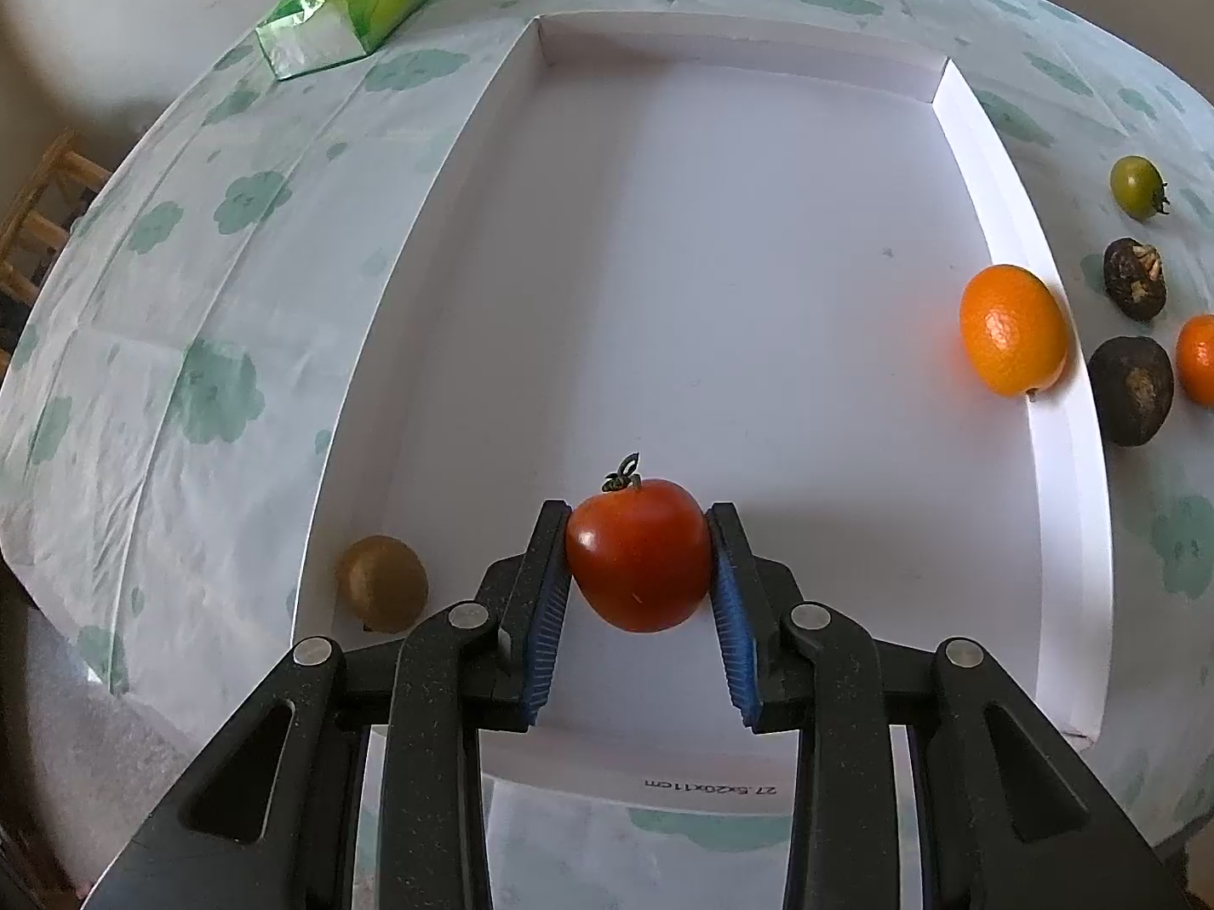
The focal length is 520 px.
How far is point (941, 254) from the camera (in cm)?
16.8
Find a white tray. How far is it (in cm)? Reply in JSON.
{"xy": [1067, 451], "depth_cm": 11.8}
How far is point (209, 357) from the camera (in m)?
0.172
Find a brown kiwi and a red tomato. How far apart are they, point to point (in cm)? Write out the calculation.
Brown kiwi: at (382, 581), depth ≈ 11.0 cm
Red tomato: at (637, 553), depth ≈ 9.9 cm
Gap in the image plane ≈ 6.4 cm
Depth gap = 11.0 − 9.9 = 1.1 cm
Distance = √(gap in the image plane² + depth gap²) = √(6.4² + 1.1²) = 6.5 cm
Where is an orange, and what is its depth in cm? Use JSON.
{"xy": [1012, 331], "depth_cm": 12.1}
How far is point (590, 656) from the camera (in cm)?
12.0
